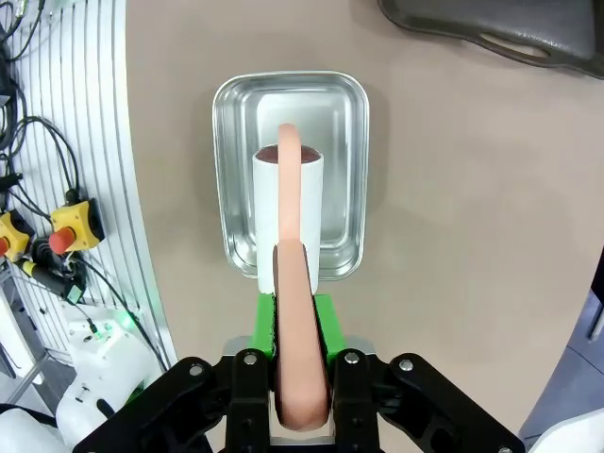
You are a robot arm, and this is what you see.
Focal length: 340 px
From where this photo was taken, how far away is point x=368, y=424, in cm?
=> ~8.3 cm.
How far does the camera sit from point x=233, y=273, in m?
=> ~0.386 m.
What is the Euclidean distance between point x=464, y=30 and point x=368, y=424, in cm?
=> ~31.9 cm.
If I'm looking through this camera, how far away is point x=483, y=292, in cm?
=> ~37.1 cm.
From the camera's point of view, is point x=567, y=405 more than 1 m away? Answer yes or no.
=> Yes.
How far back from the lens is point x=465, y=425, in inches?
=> ~3.1 in.
